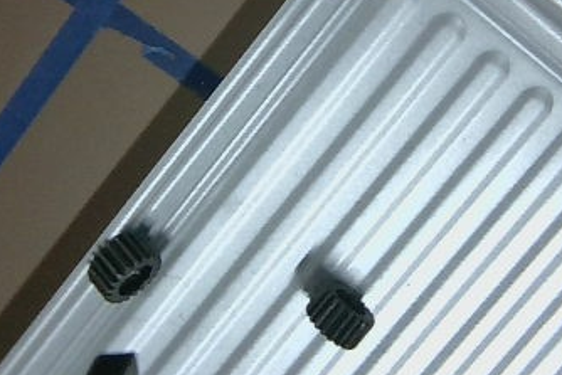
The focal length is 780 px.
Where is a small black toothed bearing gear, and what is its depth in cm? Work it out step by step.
Position in the image: (127, 261)
Edges: (94, 283), (151, 247)
Size in pixels = √((151 − 94)² + (283 − 247)²) = 67 px
True size ≈ 2.0 cm
Depth = focal length × true size ÷ size in pixels = 780 × 2.0 ÷ 67 = 23.3 cm
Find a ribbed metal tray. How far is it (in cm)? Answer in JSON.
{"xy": [433, 133], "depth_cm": 26.4}
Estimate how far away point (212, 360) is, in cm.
27.3
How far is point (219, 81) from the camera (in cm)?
25.7
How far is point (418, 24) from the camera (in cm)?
25.7
